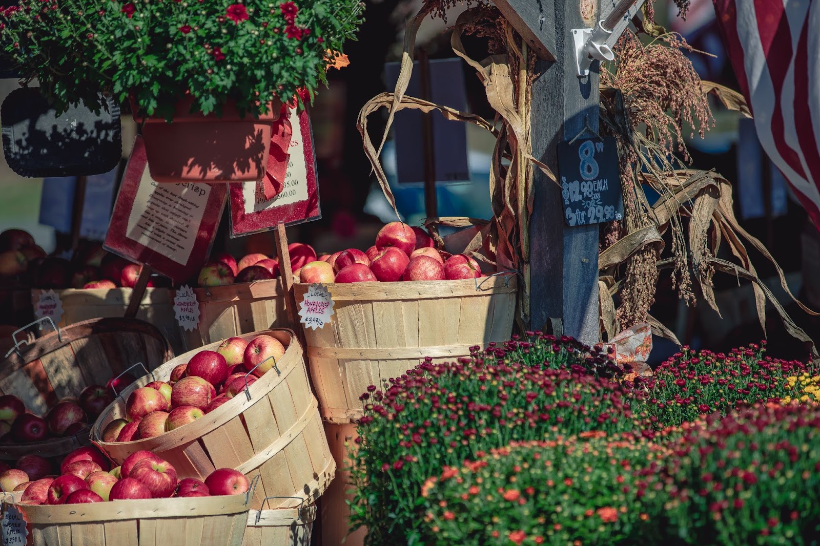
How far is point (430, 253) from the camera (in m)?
7.08
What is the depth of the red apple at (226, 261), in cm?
755.1
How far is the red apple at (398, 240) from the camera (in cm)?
742.2
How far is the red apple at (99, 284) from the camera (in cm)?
794.9
